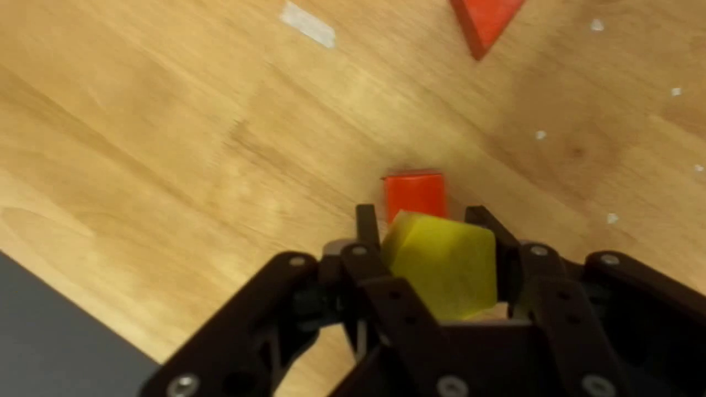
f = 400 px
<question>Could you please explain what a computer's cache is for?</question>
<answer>A cache keeps frequently used data close at hand so that it can be accessed more quickly.</answer>
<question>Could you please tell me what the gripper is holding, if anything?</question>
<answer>The gripper is holding a yellow block.</answer>
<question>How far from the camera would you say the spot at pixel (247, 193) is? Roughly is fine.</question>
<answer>0.34 m.</answer>
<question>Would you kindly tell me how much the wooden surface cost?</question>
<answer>Sorry, the photo can't tell me that.</answer>
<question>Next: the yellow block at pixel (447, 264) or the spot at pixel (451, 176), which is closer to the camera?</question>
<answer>The yellow block at pixel (447, 264).</answer>
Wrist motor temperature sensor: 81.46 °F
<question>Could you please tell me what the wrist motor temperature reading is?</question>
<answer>The wrist motor temperature reading is 81.46 °F.</answer>
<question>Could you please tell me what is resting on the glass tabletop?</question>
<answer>The surface isn't glass; it looks like light wood, and there are red pieces resting on it.</answer>
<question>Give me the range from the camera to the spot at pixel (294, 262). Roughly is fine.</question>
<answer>0.12 m.</answer>
